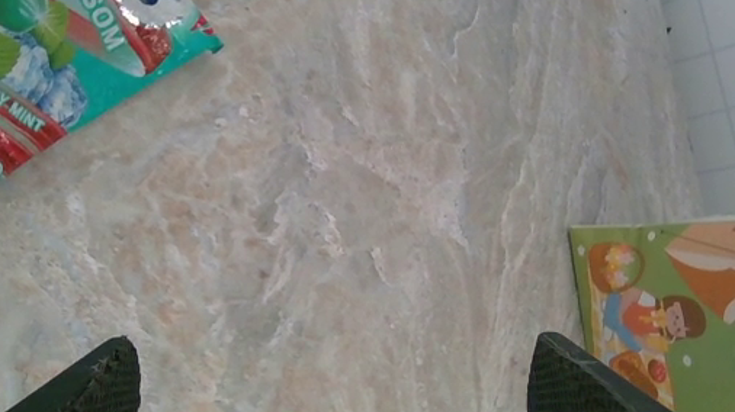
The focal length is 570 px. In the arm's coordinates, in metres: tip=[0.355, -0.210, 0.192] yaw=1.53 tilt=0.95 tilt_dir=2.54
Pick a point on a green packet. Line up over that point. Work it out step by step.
Green packet: pixel (23, 10)
Where the gripper would land: (69, 345)
Gap right in the image: about -0.039 m
Gap up in the image: about 0.130 m
Image right, in the arm's axes = (cos(yaw), sin(yaw)) = (cos(1.53), sin(1.53)) = (0.041, 0.999)
Image up, in the arm's axes = (-sin(yaw), cos(yaw)) = (-0.999, 0.041)
Move = gap right * image right + gap up * image up = -0.039 * (0.041, 0.999) + 0.130 * (-0.999, 0.041) = (-0.131, -0.034) m
New position = tip + move = (0.355, -0.210) + (-0.131, -0.034) = (0.224, -0.244) m
Distance to move = sqrt((-0.131)^2 + (-0.034)^2) = 0.135 m
Lined up to begin with (within 0.02 m)? 0.135 >= 0.02, so no
